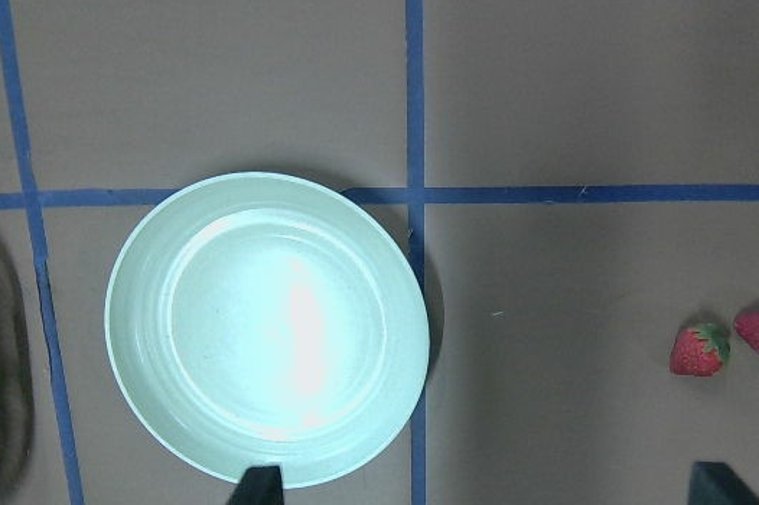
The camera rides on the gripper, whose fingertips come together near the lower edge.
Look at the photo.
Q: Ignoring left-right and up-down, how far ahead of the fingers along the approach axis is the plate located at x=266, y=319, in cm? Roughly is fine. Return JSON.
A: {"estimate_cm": 26}
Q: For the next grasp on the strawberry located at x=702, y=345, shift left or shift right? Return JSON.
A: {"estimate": "right"}
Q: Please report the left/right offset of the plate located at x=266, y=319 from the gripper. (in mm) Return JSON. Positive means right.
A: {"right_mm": -123}
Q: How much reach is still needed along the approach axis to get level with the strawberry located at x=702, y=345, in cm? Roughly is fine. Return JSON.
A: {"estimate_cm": 24}
